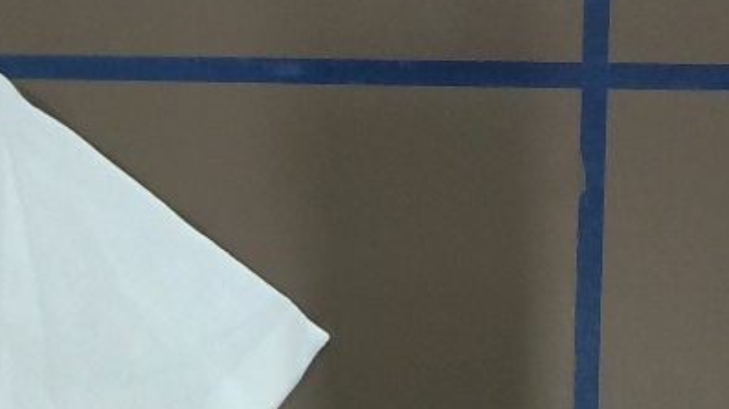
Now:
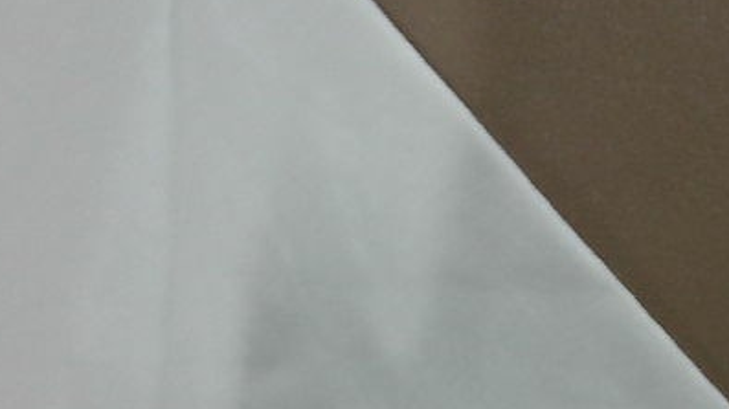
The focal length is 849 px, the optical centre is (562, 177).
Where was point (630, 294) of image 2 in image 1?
[226, 252]
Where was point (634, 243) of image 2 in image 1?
[224, 229]
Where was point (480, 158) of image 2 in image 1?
[150, 205]
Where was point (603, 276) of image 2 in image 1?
[213, 246]
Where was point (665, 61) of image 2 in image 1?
[220, 146]
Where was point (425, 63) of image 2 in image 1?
[118, 168]
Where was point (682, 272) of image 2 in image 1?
[247, 238]
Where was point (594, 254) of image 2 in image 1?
[207, 237]
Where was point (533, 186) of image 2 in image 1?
[175, 213]
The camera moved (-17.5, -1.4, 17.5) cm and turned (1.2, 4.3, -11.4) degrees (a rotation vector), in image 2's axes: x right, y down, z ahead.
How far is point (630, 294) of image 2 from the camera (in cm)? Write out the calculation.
Match in image 1: (226, 252)
Lens distortion: small
With the camera's turn undone = (226, 252) rotated by (-1.2, -4.3, 11.4) degrees = (139, 196)
Shift in x = 139 - 630 = -491 px
Pixels from centre = 139 - 562 = -423 px
Depth = (focal length * move right - pixels from centre * move ahead) / shift = (849 * (-17.5) - (-423) * 17.5) / (-491) = (-14857.5 - (-7402.5)) / (-491) = -7455 / (-491) = 15.2 cm
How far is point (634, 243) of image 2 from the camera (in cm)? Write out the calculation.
Match in image 1: (224, 229)
Lens distortion: small
With the camera's turn undone = (224, 229) rotated by (-1.2, -4.3, 11.4) degrees = (142, 172)
Shift in x = 142 - 634 = -492 px
Pixels from centre = 142 - 562 = -420 px
Depth = (focal length * move right - pixels from centre * move ahead) / shift = (849 * (-17.5) - (-420) * 17.5) / (-492) = (-14857.5 - (-7350)) / (-492) = -7507.5 / (-492) = 15.3 cm
